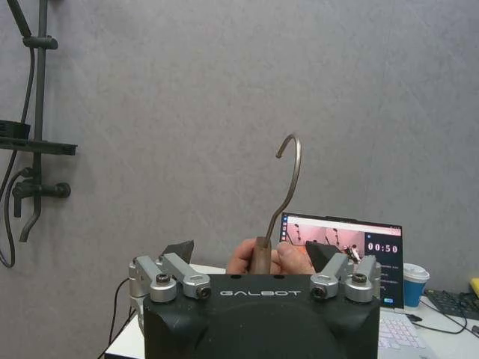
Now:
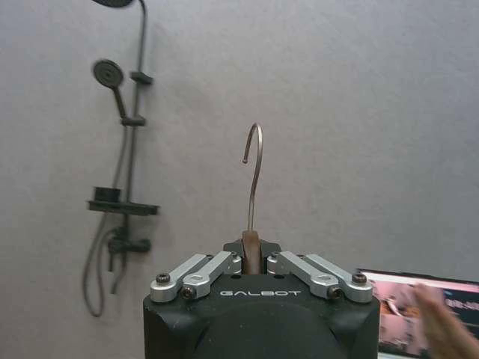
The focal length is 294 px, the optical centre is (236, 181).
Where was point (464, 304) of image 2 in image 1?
[382, 246]
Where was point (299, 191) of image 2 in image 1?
[232, 132]
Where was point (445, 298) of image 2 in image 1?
[366, 241]
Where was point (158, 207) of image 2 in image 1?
[76, 146]
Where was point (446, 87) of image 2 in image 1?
[393, 21]
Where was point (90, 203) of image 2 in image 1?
out of view
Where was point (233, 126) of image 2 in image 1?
[161, 55]
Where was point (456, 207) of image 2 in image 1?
[390, 153]
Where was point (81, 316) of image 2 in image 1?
out of view
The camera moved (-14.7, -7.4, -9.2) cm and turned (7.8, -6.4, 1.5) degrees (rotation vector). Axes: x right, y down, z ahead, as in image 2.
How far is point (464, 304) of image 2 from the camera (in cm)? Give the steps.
Same point in image 1: (382, 246)
Lens distortion: small
With the camera's turn undone = (382, 246) rotated by (-7.8, 6.4, -1.5) degrees = (435, 291)
Parallax in x = 435 - 464 = -29 px
Pixels from centre = 435 - 236 = 199 px
Depth = (focal length × move right - pixels from centre × move ahead) / parallax = (294 × (-14.7) - 199 × (-9.2)) / (-29) = (-4321.8 - (-1830.8)) / (-29) = -2491 / (-29) = 85.9 cm
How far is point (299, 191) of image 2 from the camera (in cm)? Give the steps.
Same point in image 1: (232, 132)
Lens distortion: small
With the camera's turn undone = (232, 132) rotated by (-7.8, 6.4, -1.5) degrees = (264, 172)
Parallax in x = 264 - 299 = -35 px
Pixels from centre = 264 - 236 = 28 px
Depth = (focal length × move right - pixels from centre × move ahead) / parallax = (294 × (-14.7) - 28 × (-9.2)) / (-35) = (-4321.8 - (-257.6)) / (-35) = -4064.2 / (-35) = 116.1 cm
